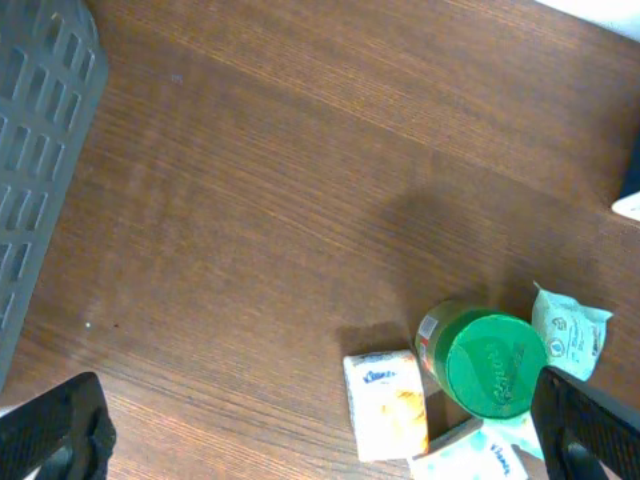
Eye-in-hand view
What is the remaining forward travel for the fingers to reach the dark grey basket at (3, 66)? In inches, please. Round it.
7
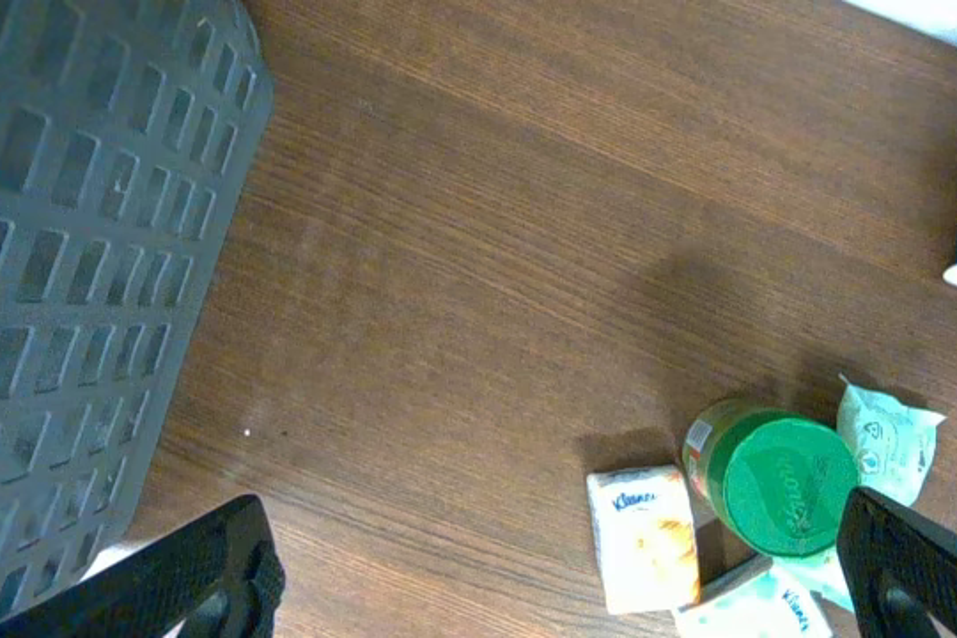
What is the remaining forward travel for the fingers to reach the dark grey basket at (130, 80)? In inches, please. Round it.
6
